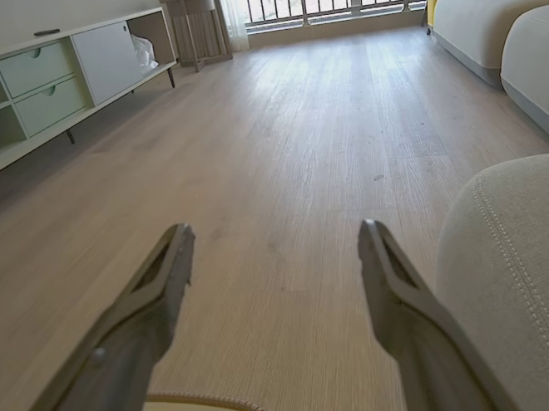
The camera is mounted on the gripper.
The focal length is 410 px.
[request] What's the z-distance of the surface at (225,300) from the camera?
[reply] 0.851 meters
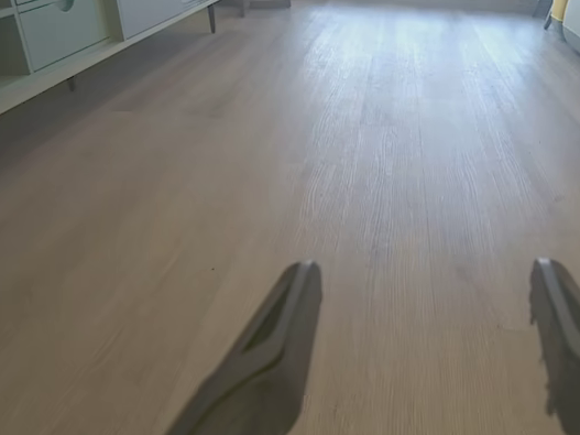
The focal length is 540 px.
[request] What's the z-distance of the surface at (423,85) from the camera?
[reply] 1.892 meters
